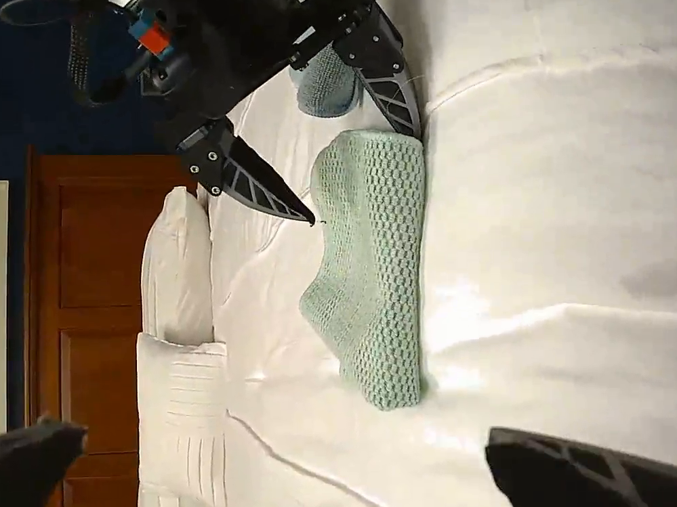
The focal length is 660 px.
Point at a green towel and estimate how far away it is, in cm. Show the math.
Pixel: (359, 302)
Edge pixels: (360, 390), (364, 129)
Size in the image = sqrt((364 - 360)^2 + (390 - 129)^2) = 261 px
True size: about 15.5 cm
Distance = focal length * true size / size in the image = 660 * 15.5 / 261 = 39.2 cm
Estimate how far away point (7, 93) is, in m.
2.259
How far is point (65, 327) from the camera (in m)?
2.167
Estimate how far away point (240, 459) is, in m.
1.018
